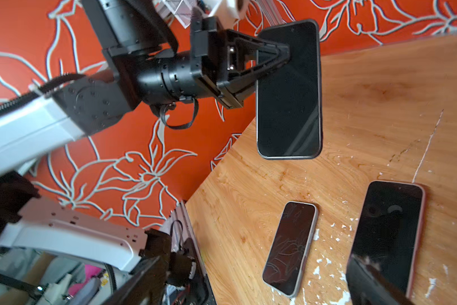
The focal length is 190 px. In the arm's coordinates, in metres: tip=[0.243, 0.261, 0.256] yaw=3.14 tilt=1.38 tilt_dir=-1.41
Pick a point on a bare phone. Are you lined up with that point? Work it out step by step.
Bare phone: at (286, 262)
Spot straight below the gripper: below the picture
Gap right in the picture ≈ -0.116 m
Gap up in the picture ≈ 0.100 m
Picture right, in the arm's axes = (cos(yaw), sin(yaw)) = (cos(3.14), sin(3.14)) = (-1.000, 0.002)
Picture up, in the arm's axes = (-sin(yaw), cos(yaw)) = (-0.002, -1.000)
Move = gap right × picture right + gap up × picture up = -0.116 × (-1.000, 0.002) + 0.100 × (-0.002, -1.000) = (0.116, -0.100) m
Goal = tip + move = (0.243, 0.261) + (0.116, -0.100) = (0.359, 0.161) m
Length of the move = √(0.116² + (-0.100)²) = 0.153 m
Lined up (within 0.02 m)? 0.153 ≥ 0.02, so no
